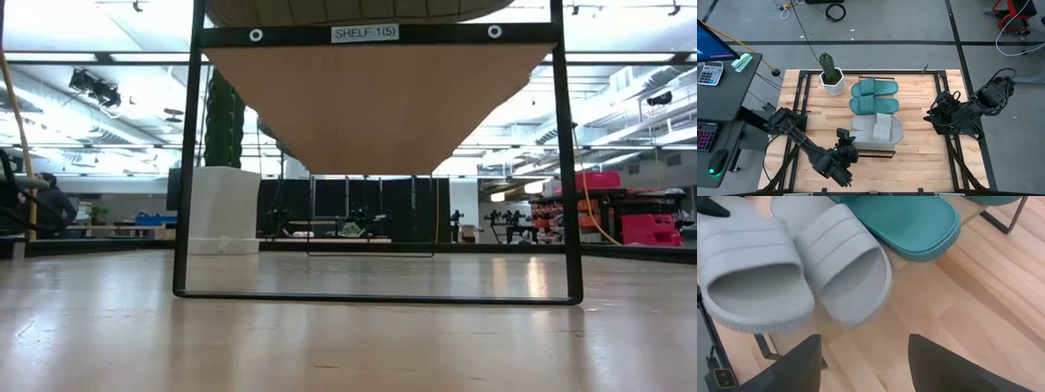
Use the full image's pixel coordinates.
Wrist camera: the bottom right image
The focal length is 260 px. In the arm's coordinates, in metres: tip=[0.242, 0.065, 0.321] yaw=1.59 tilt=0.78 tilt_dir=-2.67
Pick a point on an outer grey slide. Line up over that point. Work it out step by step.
Outer grey slide: at (752, 273)
Spot straight below the gripper: (935, 373)
Offset right in the image ≈ -0.155 m
Offset up in the image ≈ 0.094 m
Image right, in the arm's axes = (cos(yaw), sin(yaw)) = (cos(1.59), sin(1.59)) = (-0.019, 1.000)
Image up, in the arm's axes = (-sin(yaw), cos(yaw)) = (-1.000, -0.019)
Move = offset right × image right + offset up × image up = -0.155 × (-0.019, 1.000) + 0.094 × (-1.000, -0.019) = (-0.091, -0.157) m
Goal = tip + move = (0.242, 0.065) + (-0.091, -0.157) = (0.151, -0.092) m
Distance to move = √((-0.091)² + (-0.157)²) = 0.181 m
Lined up before the move (within 0.02 m)? 0.181 ≥ 0.02, so no
